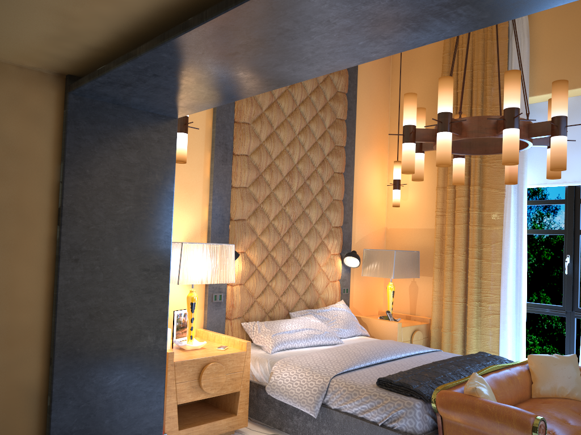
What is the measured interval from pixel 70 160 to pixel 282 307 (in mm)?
2891

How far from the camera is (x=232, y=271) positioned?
12.6ft

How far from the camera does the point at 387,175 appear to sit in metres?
6.17

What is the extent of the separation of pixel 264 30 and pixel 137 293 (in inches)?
61.6

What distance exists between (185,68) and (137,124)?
0.75m

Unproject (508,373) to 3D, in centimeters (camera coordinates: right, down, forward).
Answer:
(155, 104, 358)

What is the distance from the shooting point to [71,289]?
7.73ft

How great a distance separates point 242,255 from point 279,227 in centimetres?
51

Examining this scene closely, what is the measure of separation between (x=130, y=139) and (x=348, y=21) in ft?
4.80

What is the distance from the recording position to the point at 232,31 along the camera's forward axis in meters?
1.58

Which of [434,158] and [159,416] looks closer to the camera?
[159,416]

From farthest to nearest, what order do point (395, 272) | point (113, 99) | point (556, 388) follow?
1. point (395, 272)
2. point (556, 388)
3. point (113, 99)

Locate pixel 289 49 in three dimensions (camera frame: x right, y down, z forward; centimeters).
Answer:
(0, -61, 171)

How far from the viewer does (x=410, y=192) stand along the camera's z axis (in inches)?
233

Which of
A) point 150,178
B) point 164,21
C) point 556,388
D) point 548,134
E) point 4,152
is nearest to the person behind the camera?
point 164,21

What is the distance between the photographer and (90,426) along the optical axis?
2420 millimetres

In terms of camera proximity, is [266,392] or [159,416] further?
[266,392]

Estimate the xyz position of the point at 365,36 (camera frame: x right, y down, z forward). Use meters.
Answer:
(0.23, -0.60, 1.58)

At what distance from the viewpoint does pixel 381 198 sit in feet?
20.0

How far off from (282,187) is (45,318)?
2857 millimetres

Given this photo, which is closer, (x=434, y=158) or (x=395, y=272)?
(x=395, y=272)

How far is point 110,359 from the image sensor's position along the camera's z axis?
249cm

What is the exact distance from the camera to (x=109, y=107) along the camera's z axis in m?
2.48
